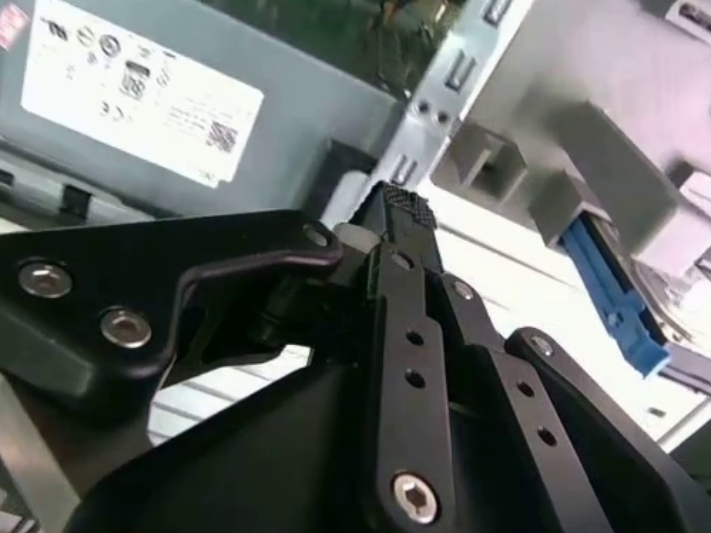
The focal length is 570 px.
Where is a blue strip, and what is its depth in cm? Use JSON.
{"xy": [619, 307], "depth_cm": 27.8}
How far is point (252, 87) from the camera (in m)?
0.19
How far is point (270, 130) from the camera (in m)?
0.20
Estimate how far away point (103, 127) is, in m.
0.20
